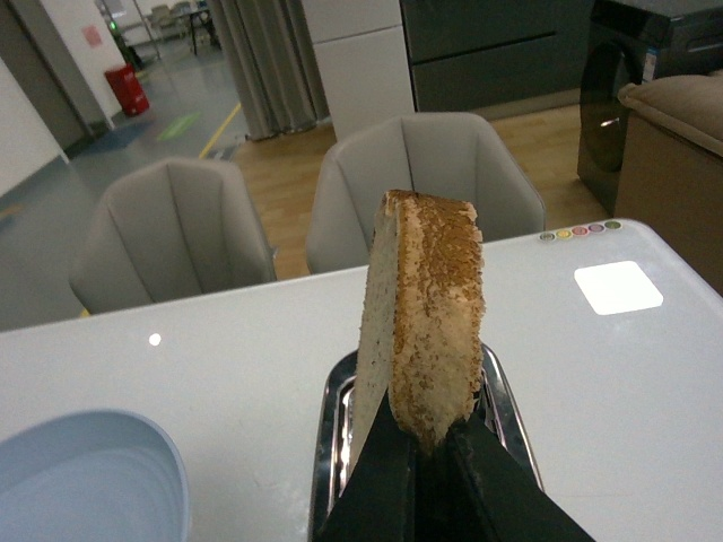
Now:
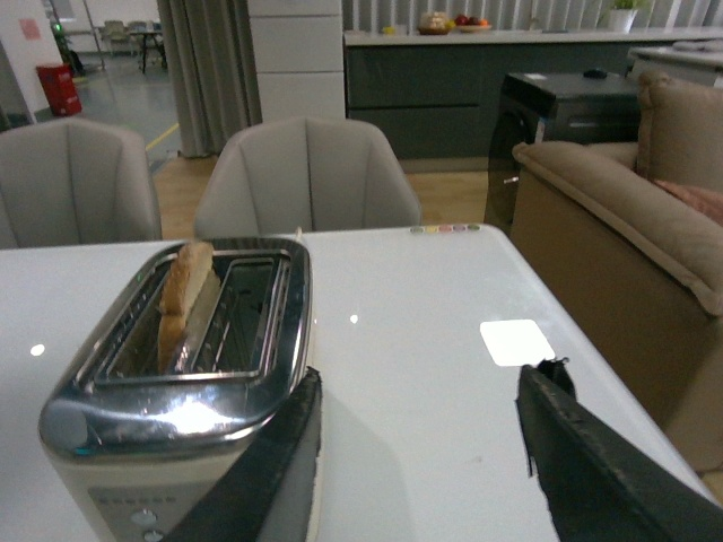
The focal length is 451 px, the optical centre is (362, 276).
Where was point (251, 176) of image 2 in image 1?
[353, 192]
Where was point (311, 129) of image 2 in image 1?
[408, 128]
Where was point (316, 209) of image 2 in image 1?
hidden
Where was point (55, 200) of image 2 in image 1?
[169, 241]
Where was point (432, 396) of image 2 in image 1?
[627, 473]
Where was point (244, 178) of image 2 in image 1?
[347, 196]
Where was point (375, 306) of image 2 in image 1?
[530, 350]
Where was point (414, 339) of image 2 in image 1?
[585, 393]
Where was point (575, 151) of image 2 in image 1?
[702, 89]
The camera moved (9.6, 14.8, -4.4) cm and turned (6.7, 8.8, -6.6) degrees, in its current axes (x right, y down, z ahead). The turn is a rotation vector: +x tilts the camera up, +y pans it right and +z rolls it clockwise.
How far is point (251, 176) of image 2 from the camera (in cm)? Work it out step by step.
Match in image 1: (353, 192)
Lens distortion: small
Corrected for the turn = (353, 192) rotated by (-6.7, -8.8, 6.6) degrees = (290, 240)
Shift in y = 240 - 176 = 64 px
Pixels from centre = 240 - 276 = -36 px
Depth = (focal length * move down - pixels from centre * move ahead) / shift = (451 * 14.8 - (-36) * (-4.4)) / 64 = (6674.8 - 158.4) / 64 = 6516.4 / 64 = 101.8 cm
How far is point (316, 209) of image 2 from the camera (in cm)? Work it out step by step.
Match in image 1: hidden, so can't triangulate
Depth ≈ 106.0 cm
